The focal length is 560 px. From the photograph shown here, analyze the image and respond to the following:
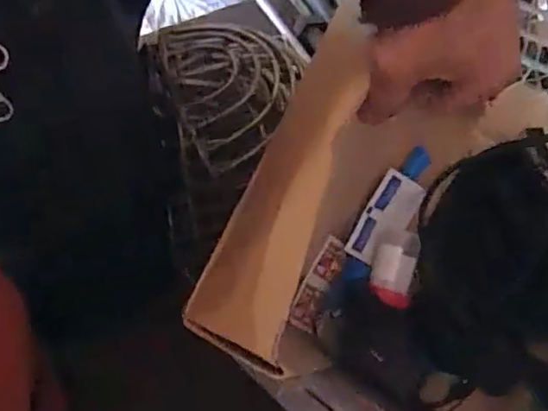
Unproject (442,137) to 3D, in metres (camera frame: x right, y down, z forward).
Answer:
(0.158, -0.064, 0.522)

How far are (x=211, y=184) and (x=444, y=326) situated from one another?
23.9 cm

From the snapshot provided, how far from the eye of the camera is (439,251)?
51.2 cm

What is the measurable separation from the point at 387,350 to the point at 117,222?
0.874ft

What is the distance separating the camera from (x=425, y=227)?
1.718ft

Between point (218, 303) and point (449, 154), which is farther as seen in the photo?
point (449, 154)

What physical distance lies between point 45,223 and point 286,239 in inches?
10.45

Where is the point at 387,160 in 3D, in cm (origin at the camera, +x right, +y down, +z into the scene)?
(10.8, -4.3, 53.2)

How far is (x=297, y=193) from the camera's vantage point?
32.9 cm

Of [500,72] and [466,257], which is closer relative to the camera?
[500,72]

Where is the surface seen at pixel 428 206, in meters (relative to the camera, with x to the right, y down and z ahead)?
(0.146, 0.001, 0.526)

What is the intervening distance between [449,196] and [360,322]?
14.4cm

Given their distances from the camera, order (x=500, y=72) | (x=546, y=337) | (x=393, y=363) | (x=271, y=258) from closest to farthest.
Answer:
(x=500, y=72)
(x=271, y=258)
(x=546, y=337)
(x=393, y=363)

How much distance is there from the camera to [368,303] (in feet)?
1.679

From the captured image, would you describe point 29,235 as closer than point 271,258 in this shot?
No

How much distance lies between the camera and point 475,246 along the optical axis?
502 millimetres

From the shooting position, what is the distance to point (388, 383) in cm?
48.5

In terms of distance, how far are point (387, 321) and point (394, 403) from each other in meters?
0.070

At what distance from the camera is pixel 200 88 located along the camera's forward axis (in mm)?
475

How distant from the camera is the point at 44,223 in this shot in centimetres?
49.9

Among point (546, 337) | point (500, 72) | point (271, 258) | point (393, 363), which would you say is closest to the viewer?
point (500, 72)

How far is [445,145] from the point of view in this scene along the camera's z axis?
0.522 meters

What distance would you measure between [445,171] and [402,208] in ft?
0.180
